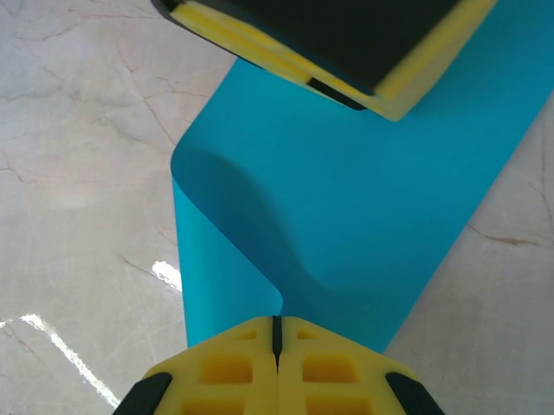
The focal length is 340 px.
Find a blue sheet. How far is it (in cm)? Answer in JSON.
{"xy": [322, 211], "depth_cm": 11.1}
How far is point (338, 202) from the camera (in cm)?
10.9
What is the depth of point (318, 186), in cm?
11.2
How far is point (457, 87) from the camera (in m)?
0.100
